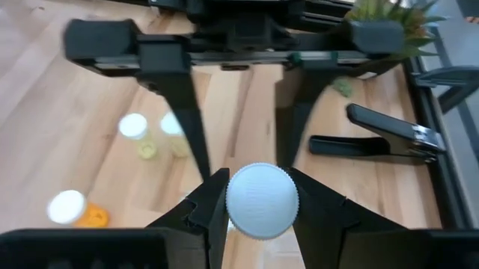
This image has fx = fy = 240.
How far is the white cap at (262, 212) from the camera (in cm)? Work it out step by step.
Physical span ≈ 2.6 cm
Edges: (262, 163), (262, 239)
Apparent span = 239 - 163 = 76 px
Depth = focal length × physical span / apparent span = 240 × 2.6 / 76 = 8.2 cm
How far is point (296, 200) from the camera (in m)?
0.085
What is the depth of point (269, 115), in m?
0.322
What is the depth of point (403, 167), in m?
0.295
